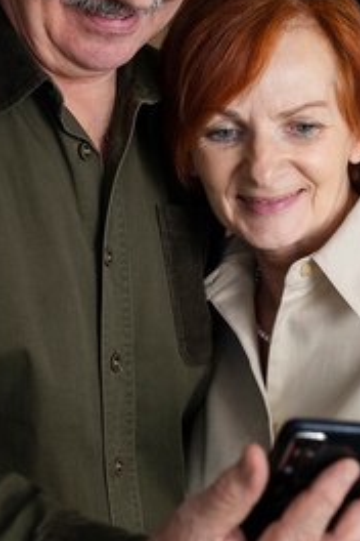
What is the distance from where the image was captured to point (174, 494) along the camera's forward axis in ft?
5.93

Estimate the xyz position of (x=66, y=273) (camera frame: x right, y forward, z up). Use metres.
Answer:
(-0.11, 1.67, 0.00)

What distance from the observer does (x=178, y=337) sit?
5.96 feet

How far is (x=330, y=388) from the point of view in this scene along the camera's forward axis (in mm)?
1803

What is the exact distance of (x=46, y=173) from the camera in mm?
1679

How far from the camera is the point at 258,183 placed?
1796mm

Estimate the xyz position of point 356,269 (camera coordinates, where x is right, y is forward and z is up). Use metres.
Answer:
(0.18, 1.79, 0.00)

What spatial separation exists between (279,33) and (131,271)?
0.28m

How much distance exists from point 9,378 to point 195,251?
0.32 meters

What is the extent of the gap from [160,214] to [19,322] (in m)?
0.27

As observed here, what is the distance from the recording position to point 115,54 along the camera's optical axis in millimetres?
1689

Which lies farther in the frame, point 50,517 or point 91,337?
point 91,337

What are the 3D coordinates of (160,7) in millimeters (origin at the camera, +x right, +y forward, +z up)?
(-19, 1675, 248)

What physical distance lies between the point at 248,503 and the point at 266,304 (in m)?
0.68

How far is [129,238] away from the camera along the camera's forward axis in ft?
5.78

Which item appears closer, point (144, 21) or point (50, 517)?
point (50, 517)

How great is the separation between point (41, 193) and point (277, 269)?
1.05ft

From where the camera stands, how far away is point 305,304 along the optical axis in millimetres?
1832

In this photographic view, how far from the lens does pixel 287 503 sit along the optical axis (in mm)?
1259

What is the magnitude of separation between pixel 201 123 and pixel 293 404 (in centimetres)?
30
